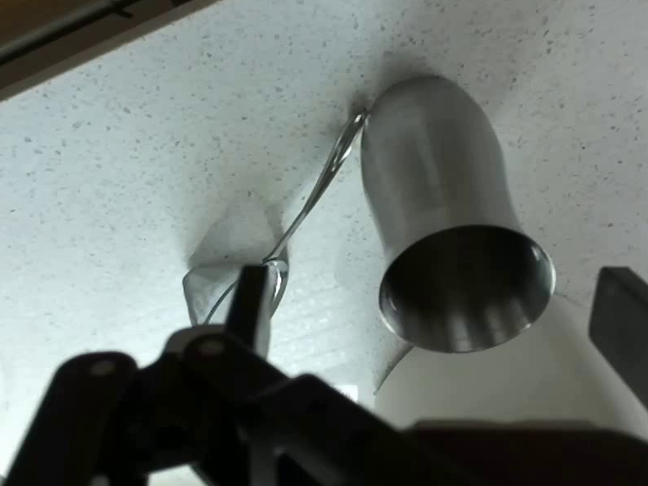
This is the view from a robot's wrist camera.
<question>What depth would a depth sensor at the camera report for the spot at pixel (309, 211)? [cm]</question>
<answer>41.9 centimetres</answer>
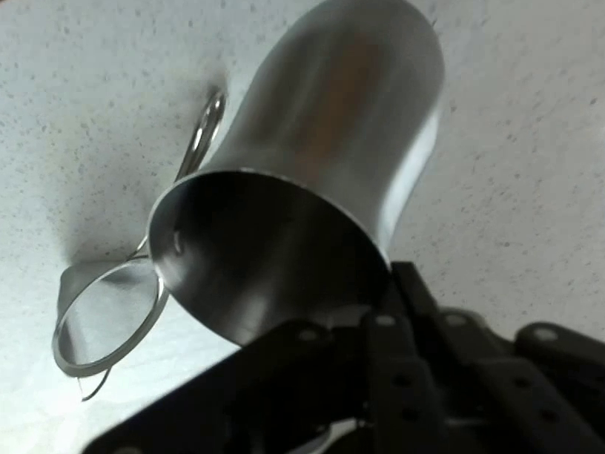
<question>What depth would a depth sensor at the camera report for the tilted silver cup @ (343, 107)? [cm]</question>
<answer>15.5 centimetres</answer>
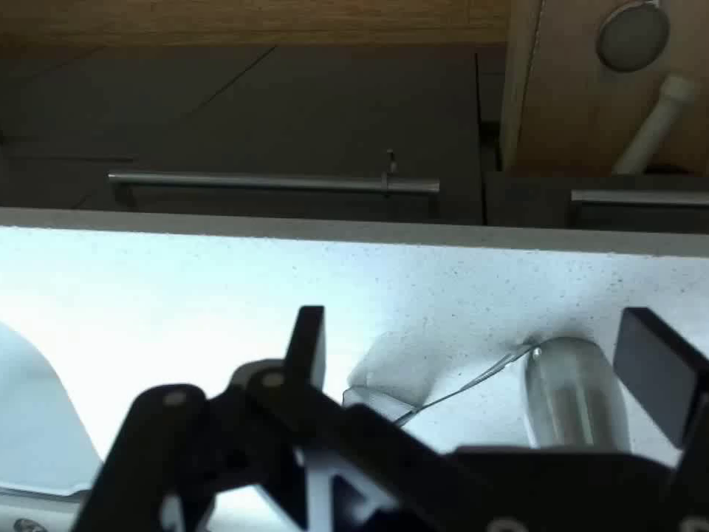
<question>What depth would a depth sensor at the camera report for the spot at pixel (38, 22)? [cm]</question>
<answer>134.9 centimetres</answer>
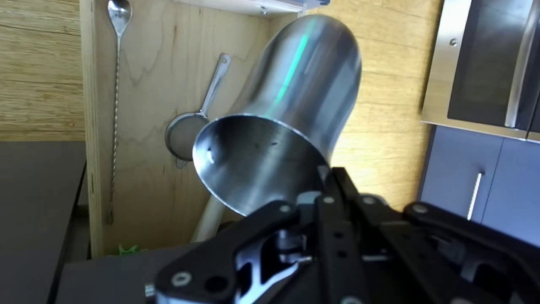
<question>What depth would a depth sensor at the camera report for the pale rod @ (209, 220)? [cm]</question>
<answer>50.4 centimetres</answer>
